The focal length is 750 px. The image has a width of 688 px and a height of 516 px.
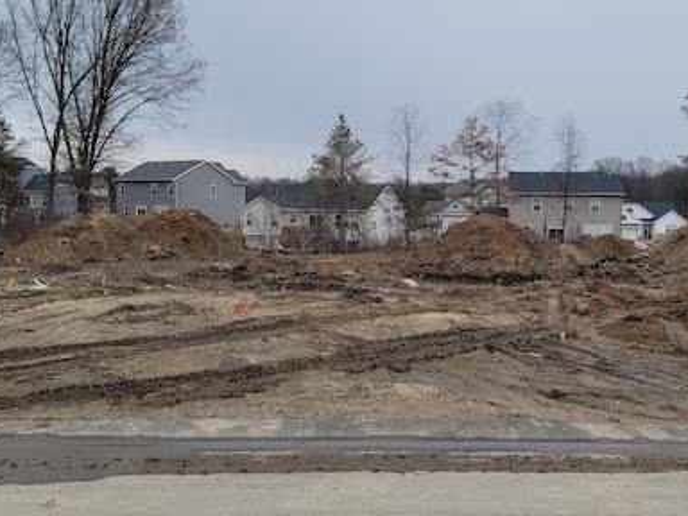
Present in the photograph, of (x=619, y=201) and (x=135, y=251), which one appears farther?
(x=619, y=201)

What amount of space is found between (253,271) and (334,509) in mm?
19925

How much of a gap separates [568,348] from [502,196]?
37.3 meters

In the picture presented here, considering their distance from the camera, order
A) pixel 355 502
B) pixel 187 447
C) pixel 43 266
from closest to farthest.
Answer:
pixel 355 502 → pixel 187 447 → pixel 43 266

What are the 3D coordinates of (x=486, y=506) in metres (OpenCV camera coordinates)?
(0.96, 1.68, 5.02)

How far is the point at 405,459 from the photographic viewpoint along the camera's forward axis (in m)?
6.40

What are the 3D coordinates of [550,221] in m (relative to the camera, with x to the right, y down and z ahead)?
(19.52, -3.47, 69.58)

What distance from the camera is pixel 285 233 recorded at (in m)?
48.4

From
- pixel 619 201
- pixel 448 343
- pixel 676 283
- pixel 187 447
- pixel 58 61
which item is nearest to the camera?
pixel 187 447

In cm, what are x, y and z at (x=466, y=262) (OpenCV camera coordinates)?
(443, 16, 2688)

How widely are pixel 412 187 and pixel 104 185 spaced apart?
20027mm

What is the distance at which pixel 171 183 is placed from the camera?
72.4 m

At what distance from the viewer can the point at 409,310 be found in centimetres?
1555

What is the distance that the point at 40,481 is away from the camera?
19.5 ft

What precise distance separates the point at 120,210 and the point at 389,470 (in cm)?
7359

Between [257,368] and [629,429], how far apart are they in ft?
16.9

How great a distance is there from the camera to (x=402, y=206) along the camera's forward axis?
1892 inches

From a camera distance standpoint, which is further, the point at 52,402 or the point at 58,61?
the point at 58,61

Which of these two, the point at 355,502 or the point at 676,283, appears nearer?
the point at 355,502

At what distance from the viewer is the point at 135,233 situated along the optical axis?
101ft

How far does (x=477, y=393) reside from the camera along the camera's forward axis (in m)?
9.42

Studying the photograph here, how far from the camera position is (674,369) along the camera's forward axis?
10916 mm

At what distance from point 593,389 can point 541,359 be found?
192 cm
